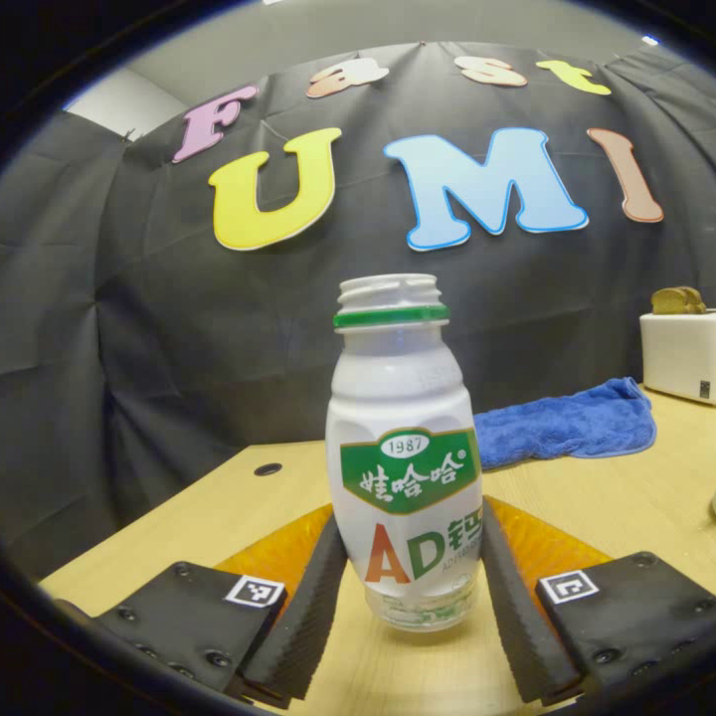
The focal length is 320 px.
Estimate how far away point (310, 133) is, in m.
0.57
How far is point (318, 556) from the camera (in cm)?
8.7
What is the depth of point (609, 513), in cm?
24.7
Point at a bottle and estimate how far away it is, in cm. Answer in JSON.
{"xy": [406, 473], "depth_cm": 9.0}
